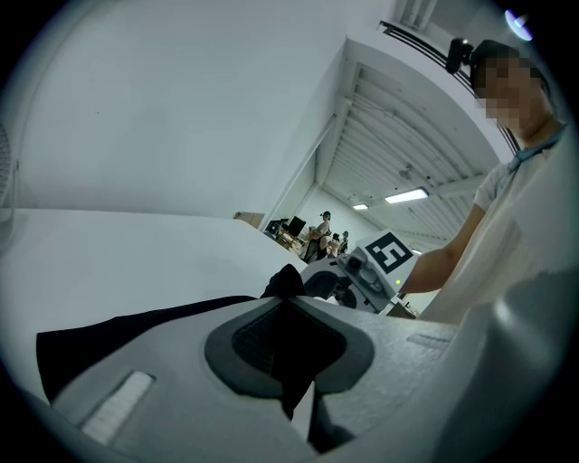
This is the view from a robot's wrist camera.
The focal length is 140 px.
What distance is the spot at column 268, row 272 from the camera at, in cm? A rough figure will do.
43 cm.
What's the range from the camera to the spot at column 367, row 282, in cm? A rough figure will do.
17 cm.
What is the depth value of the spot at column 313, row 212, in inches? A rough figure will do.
186 in.
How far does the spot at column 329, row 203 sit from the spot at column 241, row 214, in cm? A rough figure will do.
418 cm.
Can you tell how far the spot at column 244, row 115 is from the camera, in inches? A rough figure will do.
20 in.
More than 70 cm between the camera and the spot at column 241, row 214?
Yes.
